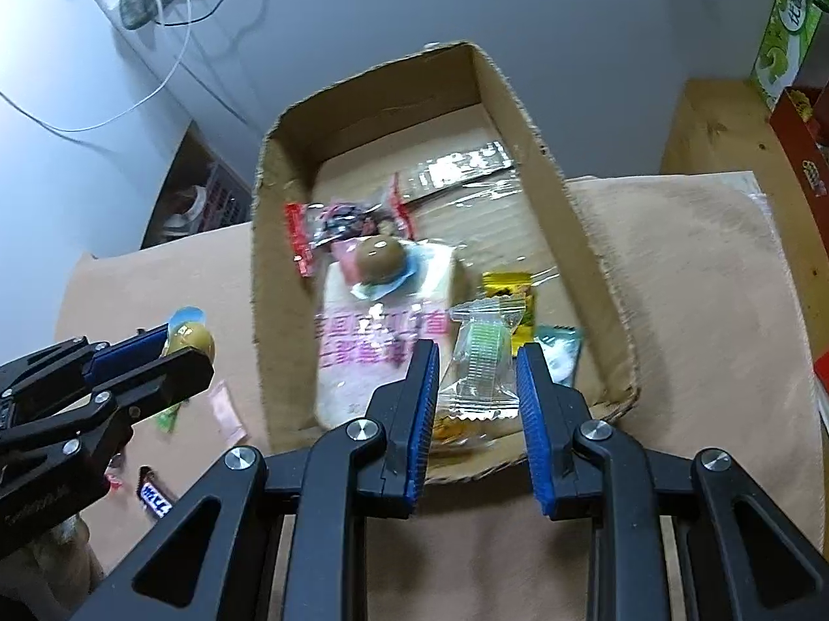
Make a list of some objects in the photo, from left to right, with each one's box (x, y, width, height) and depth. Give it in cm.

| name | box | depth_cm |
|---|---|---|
| cardboard box | [252, 42, 388, 439] | 30.3 |
| yellow candy packet | [482, 272, 53, 83] | 21.8 |

